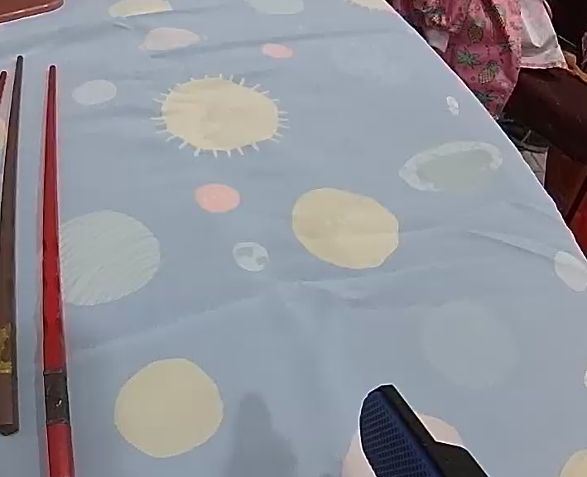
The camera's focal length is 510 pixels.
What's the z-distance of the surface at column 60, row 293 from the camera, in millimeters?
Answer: 178 millimeters.
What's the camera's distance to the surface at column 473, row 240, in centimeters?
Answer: 23.3 centimeters.
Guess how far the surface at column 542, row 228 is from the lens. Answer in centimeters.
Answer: 24.9 centimeters.
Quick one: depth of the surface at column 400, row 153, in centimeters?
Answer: 26.4 centimeters.
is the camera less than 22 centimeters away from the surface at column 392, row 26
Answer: No.
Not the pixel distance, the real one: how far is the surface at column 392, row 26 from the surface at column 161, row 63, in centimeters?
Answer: 19.1 centimeters.
